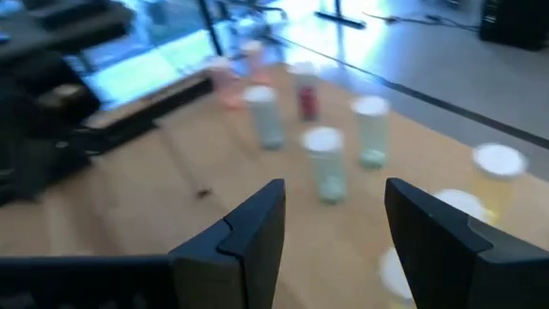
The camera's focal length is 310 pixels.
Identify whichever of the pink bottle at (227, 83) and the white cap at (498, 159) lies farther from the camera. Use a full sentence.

Between the pink bottle at (227, 83) and the white cap at (498, 159), the one lying at greater depth is the pink bottle.

